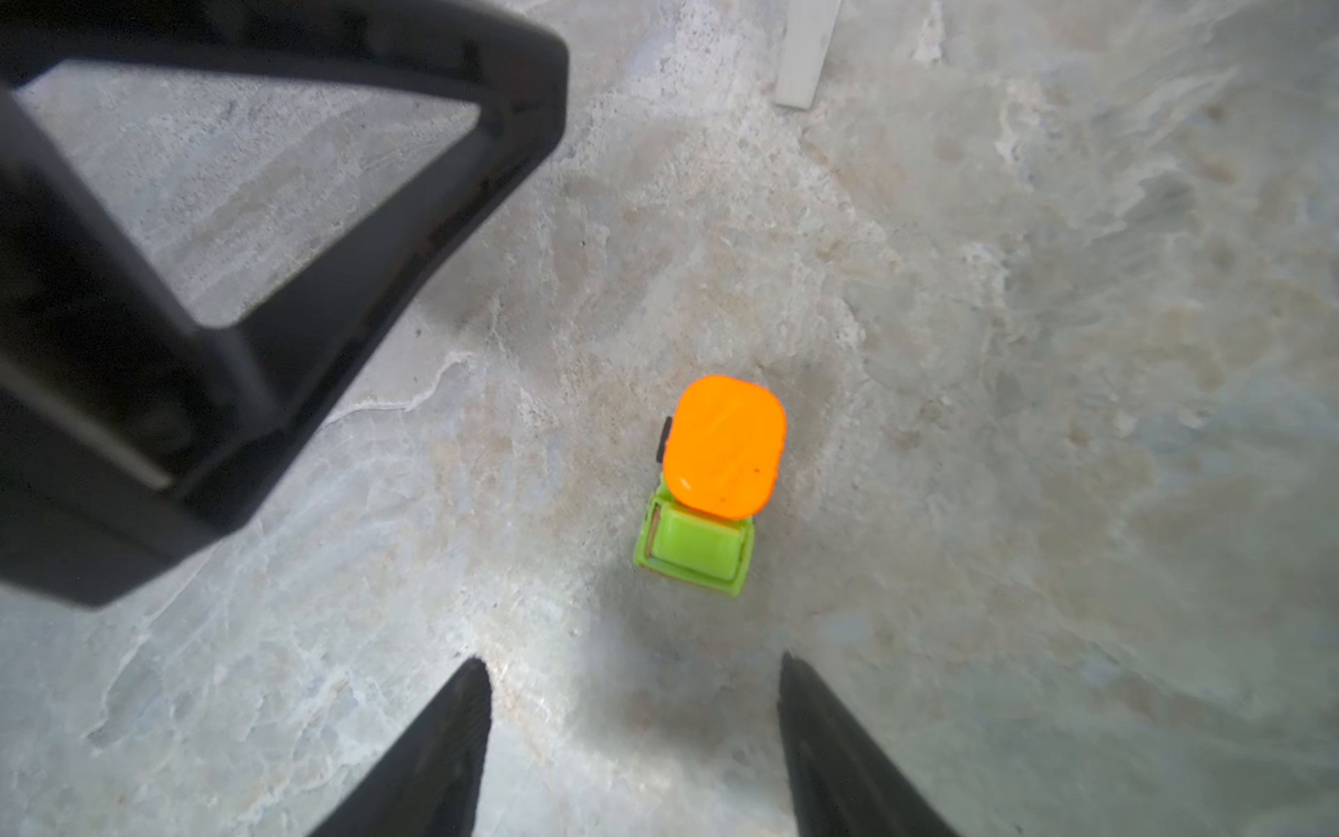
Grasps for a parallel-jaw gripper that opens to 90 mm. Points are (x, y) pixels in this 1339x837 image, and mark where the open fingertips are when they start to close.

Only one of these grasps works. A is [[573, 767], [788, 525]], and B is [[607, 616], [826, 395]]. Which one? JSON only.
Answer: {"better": "B", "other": "slips"}

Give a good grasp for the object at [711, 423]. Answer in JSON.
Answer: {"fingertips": [[624, 458], [800, 517]]}

